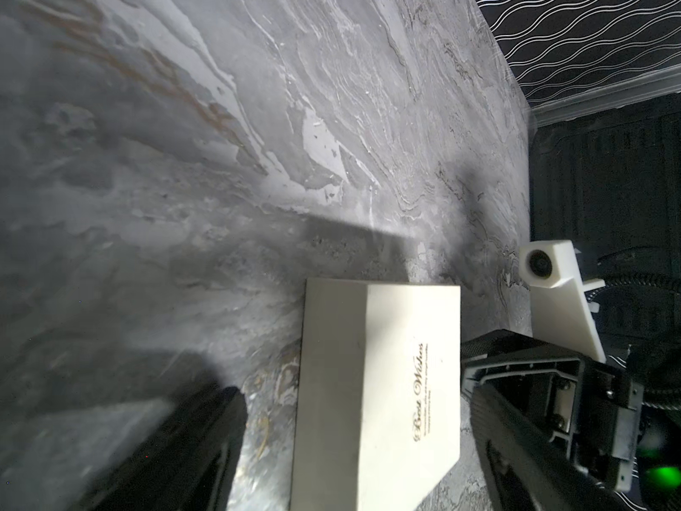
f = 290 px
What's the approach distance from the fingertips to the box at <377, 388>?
1.2 centimetres or so.
